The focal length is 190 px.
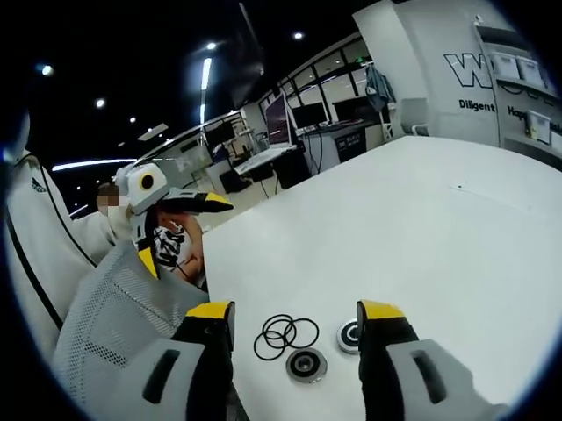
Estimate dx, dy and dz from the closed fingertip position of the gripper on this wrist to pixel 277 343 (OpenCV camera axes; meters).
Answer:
(-0.020, 0.098, 0.067)

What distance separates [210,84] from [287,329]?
177.58 inches

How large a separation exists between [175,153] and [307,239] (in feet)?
18.71

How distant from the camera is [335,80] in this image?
10.153 feet

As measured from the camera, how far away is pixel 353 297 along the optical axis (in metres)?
0.22

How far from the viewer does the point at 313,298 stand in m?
0.24

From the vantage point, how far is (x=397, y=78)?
1.53 meters

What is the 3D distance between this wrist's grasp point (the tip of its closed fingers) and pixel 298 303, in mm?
129

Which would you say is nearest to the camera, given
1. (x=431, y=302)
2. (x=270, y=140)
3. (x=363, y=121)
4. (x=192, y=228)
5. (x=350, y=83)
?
(x=431, y=302)

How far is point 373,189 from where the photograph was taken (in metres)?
0.45

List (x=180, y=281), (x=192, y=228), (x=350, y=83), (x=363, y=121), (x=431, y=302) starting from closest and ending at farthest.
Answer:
(x=431, y=302)
(x=180, y=281)
(x=192, y=228)
(x=363, y=121)
(x=350, y=83)

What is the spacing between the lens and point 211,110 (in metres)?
4.43

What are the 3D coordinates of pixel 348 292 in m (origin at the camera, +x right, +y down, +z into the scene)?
(0.079, 0.104, 0.227)

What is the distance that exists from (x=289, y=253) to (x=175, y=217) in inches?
8.86

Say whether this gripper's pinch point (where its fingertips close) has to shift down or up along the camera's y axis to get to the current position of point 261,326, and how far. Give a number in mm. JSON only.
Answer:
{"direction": "down", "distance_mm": 91}

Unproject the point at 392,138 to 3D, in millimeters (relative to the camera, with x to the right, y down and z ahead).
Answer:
(1370, -1036, 2060)

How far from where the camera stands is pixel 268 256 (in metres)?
0.36

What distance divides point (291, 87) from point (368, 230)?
521.5 centimetres

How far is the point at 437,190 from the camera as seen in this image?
1.115 ft

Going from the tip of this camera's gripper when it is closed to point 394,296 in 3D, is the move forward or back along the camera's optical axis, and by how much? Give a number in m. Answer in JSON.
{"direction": "forward", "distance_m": 0.067}

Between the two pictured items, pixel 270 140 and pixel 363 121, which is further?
pixel 363 121

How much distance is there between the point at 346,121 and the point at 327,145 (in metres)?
0.84

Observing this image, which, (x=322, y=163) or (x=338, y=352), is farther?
(x=322, y=163)

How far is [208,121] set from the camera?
480.5 cm

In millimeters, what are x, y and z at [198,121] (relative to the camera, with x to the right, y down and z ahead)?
(-2758, -2871, 4660)

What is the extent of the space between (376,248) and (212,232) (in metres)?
0.47

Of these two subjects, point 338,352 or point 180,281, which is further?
point 180,281
